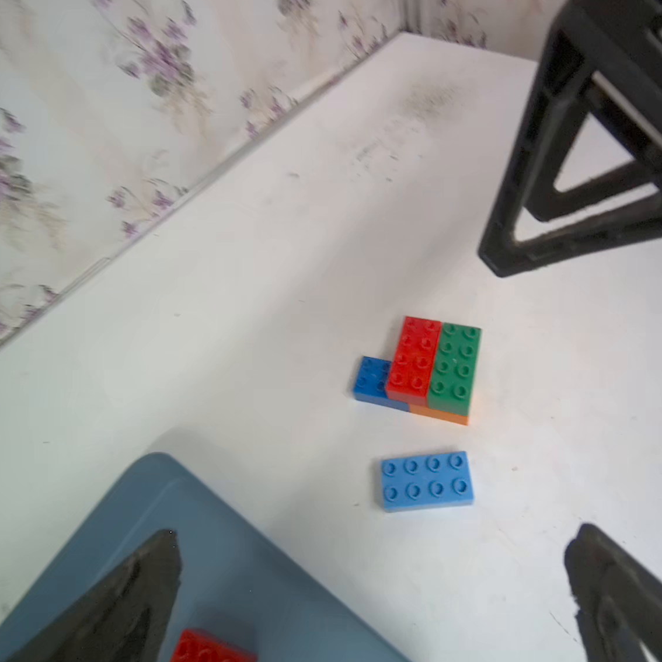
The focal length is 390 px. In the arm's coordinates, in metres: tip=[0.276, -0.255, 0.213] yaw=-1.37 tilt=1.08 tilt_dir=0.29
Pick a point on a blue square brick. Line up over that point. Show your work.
Blue square brick: at (428, 480)
Spot straight below the gripper: (428, 586)
Error right in the picture ~ 0.005 m
Error up in the picture ~ 0.060 m
Picture right, in the arm's axes = (cos(yaw), sin(yaw)) = (cos(-1.37), sin(-1.37)) = (0.199, -0.980)
Picture up, in the arm's axes = (-sin(yaw), cos(yaw)) = (0.980, 0.199)
Move = error right * picture right + error up * picture up = 0.005 * (0.199, -0.980) + 0.060 * (0.980, 0.199) = (0.060, 0.007) m
Goal = tip + move = (0.276, -0.255) + (0.060, 0.007) = (0.336, -0.248) m
Distance to move = sqrt(0.060**2 + 0.007**2) = 0.060 m
Lined up before the move (within 0.02 m)? 0.060 >= 0.02, so no
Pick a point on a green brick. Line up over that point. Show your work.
Green brick: at (460, 341)
Spot straight below the gripper: (428, 586)
Error right in the picture ~ 0.038 m
Error up in the picture ~ 0.151 m
Picture right, in the arm's axes = (cos(yaw), sin(yaw)) = (cos(-1.37), sin(-1.37)) = (0.199, -0.980)
Picture up, in the arm's axes = (-sin(yaw), cos(yaw)) = (0.980, 0.199)
Move = error right * picture right + error up * picture up = 0.038 * (0.199, -0.980) + 0.151 * (0.980, 0.199) = (0.156, -0.007) m
Goal = tip + move = (0.276, -0.255) + (0.156, -0.007) = (0.432, -0.262) m
Distance to move = sqrt(0.156**2 + (-0.007)**2) = 0.156 m
Lined up before the move (within 0.02 m)? 0.156 >= 0.02, so no
